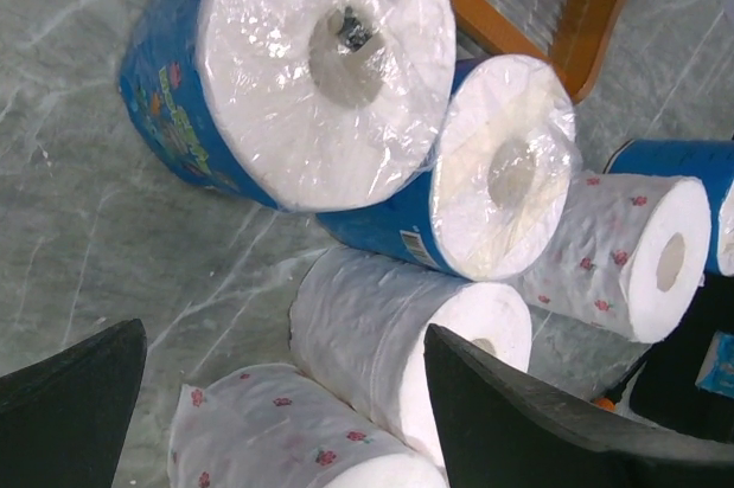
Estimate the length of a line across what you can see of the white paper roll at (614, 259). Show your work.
Physical size ≈ 10.5 cm
Edge pixels: (591, 324), (644, 177)
Size in pixels = √((644 − 591)² + (324 − 177)²) = 156 px
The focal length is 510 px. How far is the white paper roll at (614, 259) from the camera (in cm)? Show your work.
Distance from the camera = focal length × physical size / size in pixels = 510 × 10.5 / 156 = 34.3 cm
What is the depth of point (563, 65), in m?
0.386
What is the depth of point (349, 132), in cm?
18.8
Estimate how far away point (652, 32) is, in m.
0.475
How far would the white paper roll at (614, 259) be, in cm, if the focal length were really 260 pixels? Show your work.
Distance from the camera = focal length × physical size / size in pixels = 260 × 10.5 / 156 = 17.5 cm
